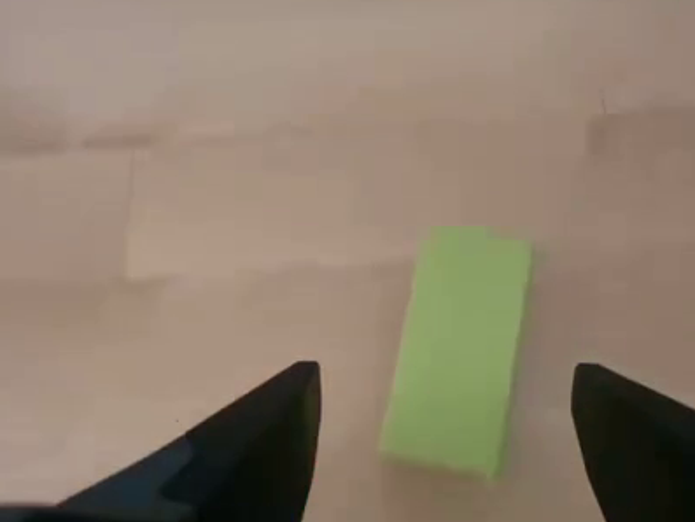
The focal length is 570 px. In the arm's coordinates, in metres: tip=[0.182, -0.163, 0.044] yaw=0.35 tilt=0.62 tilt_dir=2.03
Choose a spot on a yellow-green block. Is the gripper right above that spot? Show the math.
Yellow-green block: pixel (456, 368)
Going straight down, the gripper lands at: (452, 390)
Error right in the image ≈ 0.001 m
Error up in the image ≈ 0.005 m
Image right, in the arm's axes = (cos(yaw), sin(yaw)) = (cos(0.35), sin(0.35)) = (0.939, 0.343)
Image up, in the arm's axes = (-sin(yaw), cos(yaw)) = (-0.343, 0.939)
Move = error right × image right + error up × image up = 0.001 × (0.939, 0.343) + 0.005 × (-0.343, 0.939) = (-0.001, 0.005) m
Goal = tip + move = (0.182, -0.163) + (-0.001, 0.005) = (0.181, -0.158) m
Length of the move = √((-0.001)² + 0.005²) = 0.005 m
Lined up (within 0.02 m)? 0.005 < 0.02, so yes
